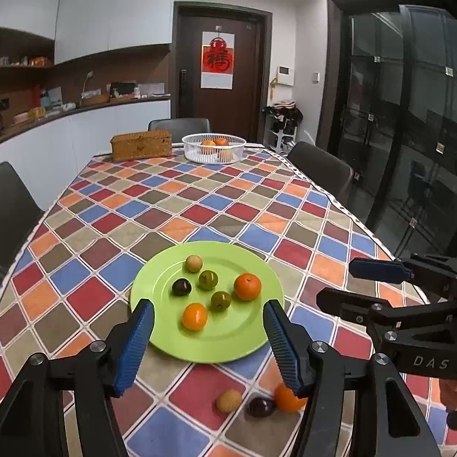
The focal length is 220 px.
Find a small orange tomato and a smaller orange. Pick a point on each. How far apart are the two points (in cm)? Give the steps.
Small orange tomato: pixel (195, 313), depth: about 26.9 cm
Smaller orange: pixel (248, 285), depth: about 30.4 cm
Difference across the image: about 7.6 cm
Depth difference = 30.4 - 26.9 = 3.5 cm
Straight-line distance = sqrt(difference across the image^2 + depth difference^2) = sqrt(7.6^2 + 3.5^2) = 8.4 cm
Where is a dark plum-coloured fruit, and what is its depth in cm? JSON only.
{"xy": [181, 287], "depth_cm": 30.9}
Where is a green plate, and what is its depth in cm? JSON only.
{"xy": [234, 333], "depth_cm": 27.2}
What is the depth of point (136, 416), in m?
0.186
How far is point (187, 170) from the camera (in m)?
0.731
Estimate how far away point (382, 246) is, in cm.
43.4
